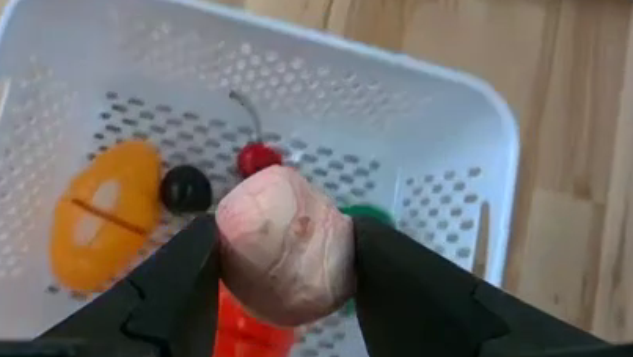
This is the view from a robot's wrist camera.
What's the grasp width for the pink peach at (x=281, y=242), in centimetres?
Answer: 2.7
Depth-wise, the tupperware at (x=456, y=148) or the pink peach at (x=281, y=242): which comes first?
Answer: pink peach
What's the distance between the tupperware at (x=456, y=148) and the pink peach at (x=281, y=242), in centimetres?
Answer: 14.6
